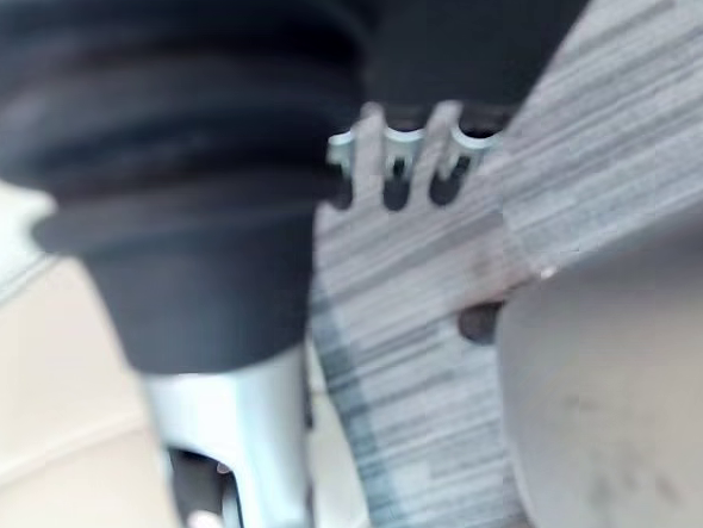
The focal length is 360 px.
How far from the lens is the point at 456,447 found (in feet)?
1.704

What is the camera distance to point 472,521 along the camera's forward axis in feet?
1.613

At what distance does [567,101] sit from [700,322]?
64.0cm

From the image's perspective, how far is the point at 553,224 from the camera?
0.547m

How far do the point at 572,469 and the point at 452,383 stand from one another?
483 mm

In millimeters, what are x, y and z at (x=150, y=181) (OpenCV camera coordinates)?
(-23, -10, 42)

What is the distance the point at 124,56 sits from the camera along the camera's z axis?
1.53 inches

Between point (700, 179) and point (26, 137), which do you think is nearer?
point (26, 137)

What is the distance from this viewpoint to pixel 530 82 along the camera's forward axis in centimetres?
9.4

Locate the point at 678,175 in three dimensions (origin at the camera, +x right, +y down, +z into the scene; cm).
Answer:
(44.8, -12.0, 50.9)

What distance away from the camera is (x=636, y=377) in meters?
0.081

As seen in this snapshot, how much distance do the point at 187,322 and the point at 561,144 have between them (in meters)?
0.660

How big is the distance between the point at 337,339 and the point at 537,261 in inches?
13.30

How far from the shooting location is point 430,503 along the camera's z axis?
514 mm

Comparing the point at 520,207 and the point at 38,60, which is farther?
the point at 520,207

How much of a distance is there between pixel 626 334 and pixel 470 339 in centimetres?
48.2

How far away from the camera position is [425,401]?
0.549 metres

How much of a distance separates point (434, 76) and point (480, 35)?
1.0cm

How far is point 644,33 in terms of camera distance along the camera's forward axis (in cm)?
58.2

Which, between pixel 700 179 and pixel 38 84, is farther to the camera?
pixel 700 179

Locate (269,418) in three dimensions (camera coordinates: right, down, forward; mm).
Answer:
(-12, 23, 52)

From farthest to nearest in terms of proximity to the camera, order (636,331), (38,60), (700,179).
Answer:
(700,179)
(636,331)
(38,60)

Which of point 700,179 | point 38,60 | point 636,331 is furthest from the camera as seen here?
point 700,179
